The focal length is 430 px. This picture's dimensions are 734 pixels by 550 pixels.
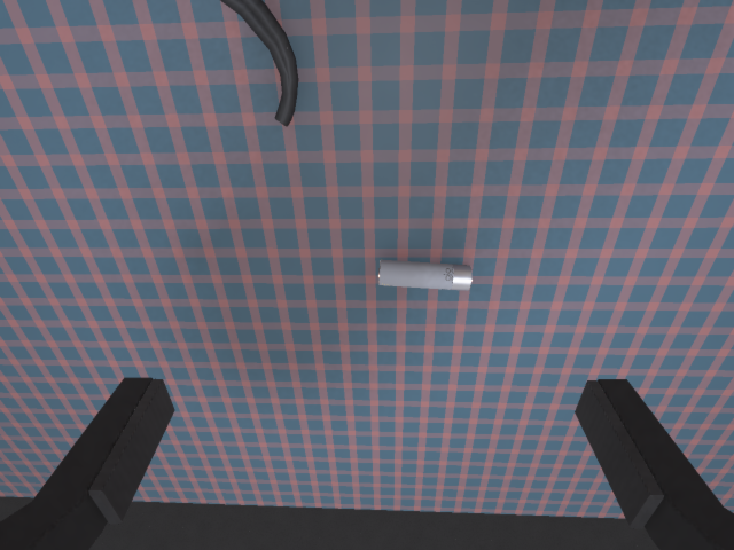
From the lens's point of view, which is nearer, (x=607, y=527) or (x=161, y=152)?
(x=161, y=152)

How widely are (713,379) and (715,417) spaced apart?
4.2cm

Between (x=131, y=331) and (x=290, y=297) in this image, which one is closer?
(x=290, y=297)

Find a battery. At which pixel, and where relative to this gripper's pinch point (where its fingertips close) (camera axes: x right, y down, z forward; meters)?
(424,275), offset (0.030, -0.025, 0.140)

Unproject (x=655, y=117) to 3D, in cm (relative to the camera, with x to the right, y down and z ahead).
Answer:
(12.9, -7.1, 19.1)

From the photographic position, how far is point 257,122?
0.200 m

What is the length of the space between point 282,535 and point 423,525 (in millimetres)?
759

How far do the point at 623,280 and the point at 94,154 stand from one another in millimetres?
289

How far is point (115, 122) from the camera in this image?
8.02 inches

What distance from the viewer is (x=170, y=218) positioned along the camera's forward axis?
23.2 centimetres

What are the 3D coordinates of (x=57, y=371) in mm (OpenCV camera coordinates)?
(-224, 70, 309)

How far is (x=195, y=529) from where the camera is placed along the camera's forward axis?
2282mm

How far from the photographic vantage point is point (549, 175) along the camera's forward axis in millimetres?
208

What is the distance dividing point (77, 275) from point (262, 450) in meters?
0.195

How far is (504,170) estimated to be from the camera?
208mm

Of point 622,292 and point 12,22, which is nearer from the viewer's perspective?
point 12,22

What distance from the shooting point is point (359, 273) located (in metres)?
0.246

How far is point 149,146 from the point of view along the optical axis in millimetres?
210
